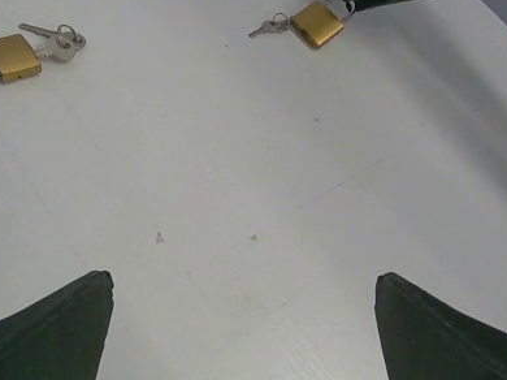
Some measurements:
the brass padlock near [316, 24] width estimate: 3.6 cm.
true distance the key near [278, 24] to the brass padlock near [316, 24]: 3.5 cm.
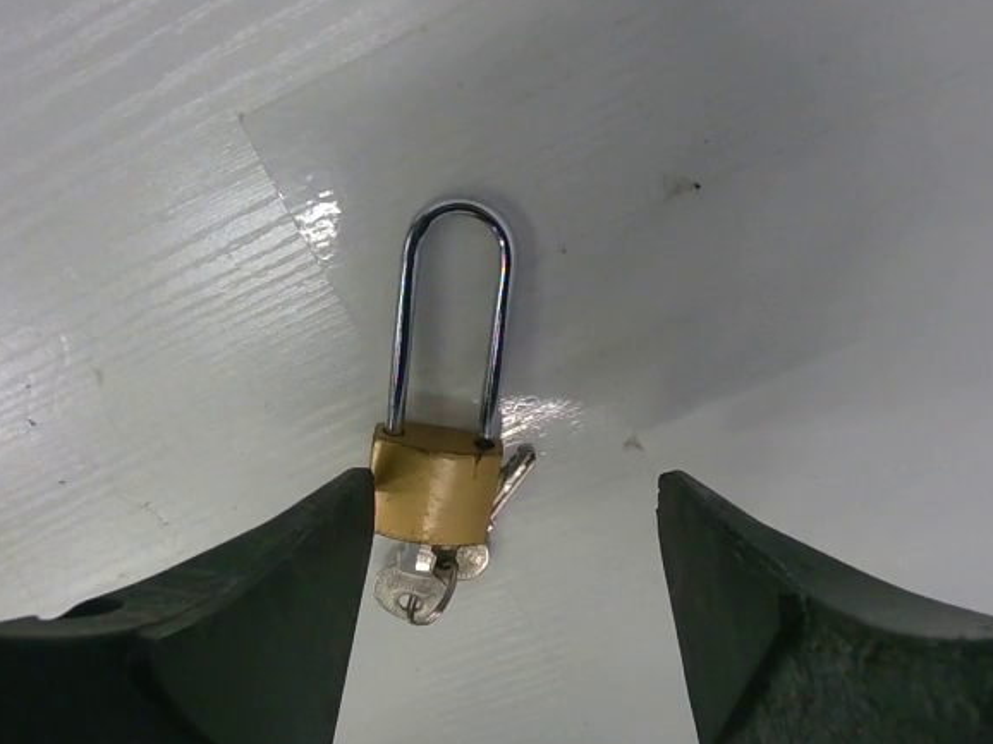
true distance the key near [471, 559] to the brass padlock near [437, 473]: 3.7 cm.
